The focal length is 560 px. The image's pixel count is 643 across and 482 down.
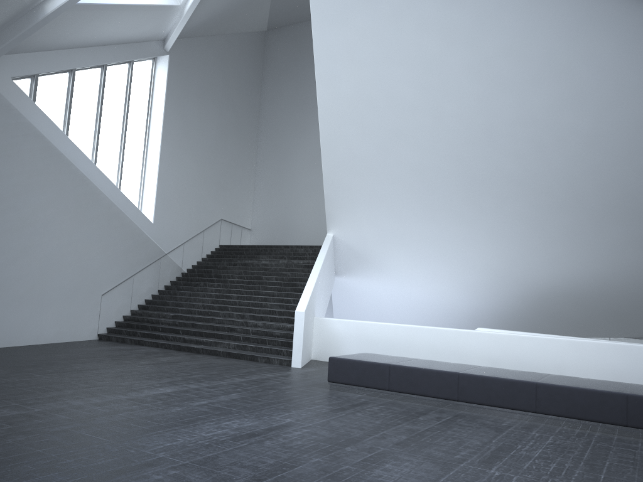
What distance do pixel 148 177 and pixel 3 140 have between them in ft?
21.1

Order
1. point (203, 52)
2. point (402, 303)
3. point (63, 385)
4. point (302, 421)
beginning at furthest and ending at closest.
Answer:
point (203, 52)
point (402, 303)
point (63, 385)
point (302, 421)

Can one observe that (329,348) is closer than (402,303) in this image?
Yes

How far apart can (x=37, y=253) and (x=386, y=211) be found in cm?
925

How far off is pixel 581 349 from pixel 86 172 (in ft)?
42.6

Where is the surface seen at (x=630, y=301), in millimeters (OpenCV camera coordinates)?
(7450, 1463, 13442)

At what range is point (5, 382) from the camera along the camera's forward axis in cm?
844

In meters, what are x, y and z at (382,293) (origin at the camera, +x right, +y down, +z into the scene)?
(2.12, 1.82, 19.31)

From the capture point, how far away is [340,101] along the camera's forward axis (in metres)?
14.1

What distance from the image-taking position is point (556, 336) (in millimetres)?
12473

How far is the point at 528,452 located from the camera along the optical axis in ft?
20.5

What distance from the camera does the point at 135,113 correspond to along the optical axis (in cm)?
1839

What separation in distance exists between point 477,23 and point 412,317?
36.1 ft

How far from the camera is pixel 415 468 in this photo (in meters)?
5.37

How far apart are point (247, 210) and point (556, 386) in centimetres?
1998

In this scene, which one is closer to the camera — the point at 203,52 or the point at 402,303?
the point at 402,303

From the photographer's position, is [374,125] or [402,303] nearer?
[374,125]

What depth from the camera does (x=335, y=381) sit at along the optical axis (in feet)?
31.7

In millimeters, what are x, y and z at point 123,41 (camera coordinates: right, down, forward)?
(-5846, -5883, 16432)

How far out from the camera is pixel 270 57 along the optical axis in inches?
1087

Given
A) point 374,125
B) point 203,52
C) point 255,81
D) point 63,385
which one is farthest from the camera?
point 255,81

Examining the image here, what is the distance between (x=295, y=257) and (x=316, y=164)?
6665 millimetres

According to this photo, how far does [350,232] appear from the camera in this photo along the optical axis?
702 inches
